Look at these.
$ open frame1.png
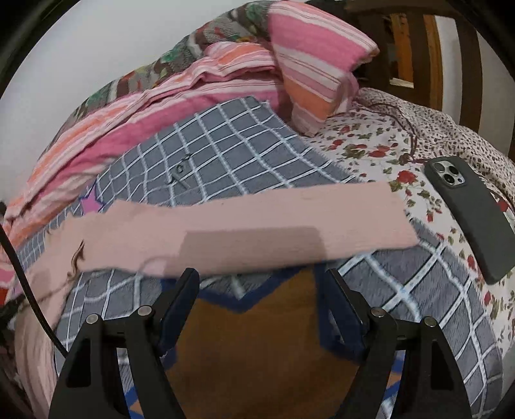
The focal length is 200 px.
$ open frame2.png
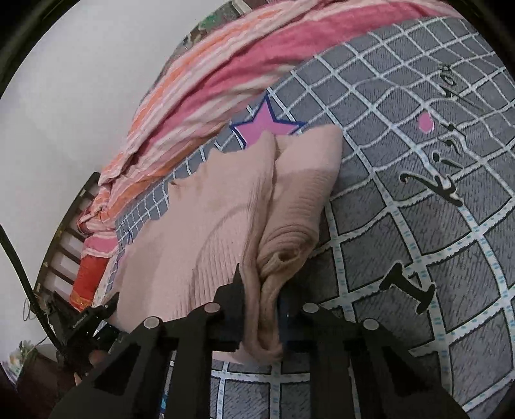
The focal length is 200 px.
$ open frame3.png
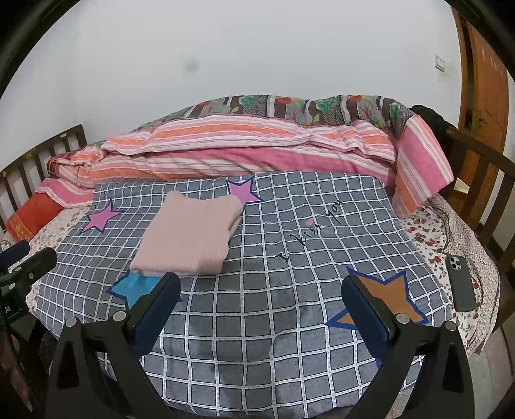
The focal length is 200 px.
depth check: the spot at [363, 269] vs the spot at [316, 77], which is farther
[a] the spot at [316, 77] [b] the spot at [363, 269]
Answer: a
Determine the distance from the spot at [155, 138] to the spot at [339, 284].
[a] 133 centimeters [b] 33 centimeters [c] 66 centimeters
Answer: c
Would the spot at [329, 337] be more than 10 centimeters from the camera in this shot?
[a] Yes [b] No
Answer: a
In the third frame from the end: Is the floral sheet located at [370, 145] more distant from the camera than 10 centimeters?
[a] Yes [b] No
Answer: a
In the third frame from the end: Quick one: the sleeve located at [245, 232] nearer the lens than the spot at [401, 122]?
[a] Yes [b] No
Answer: a
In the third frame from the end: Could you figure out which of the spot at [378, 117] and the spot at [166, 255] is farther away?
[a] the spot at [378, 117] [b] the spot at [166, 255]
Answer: a
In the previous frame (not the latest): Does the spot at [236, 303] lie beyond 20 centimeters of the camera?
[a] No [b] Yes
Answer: a
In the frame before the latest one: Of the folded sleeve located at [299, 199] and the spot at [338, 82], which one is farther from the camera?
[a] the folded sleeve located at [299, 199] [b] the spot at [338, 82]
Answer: b
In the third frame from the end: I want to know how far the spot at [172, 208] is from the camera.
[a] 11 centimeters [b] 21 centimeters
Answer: b
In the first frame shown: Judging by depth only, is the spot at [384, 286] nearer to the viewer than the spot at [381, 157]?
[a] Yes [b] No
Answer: a
